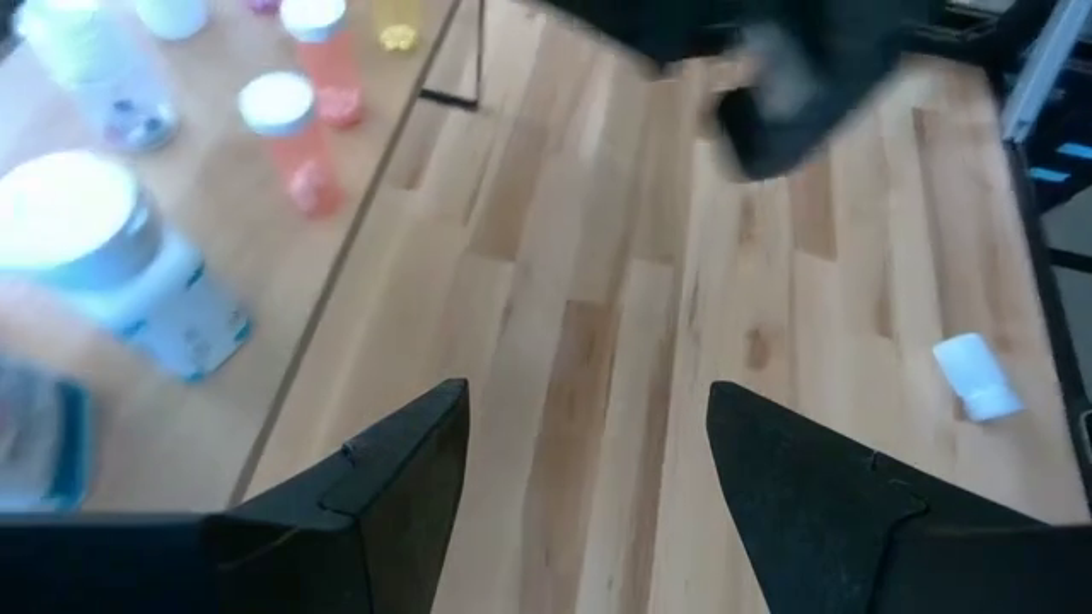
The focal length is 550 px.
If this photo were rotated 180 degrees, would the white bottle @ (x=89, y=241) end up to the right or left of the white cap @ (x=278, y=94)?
Right.
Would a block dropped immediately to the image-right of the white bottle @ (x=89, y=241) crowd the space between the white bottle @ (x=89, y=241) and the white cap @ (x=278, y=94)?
Yes.
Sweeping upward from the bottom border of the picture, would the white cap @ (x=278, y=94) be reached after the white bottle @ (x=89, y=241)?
Yes.
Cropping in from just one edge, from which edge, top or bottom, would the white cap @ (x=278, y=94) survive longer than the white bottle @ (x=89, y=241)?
Bottom.
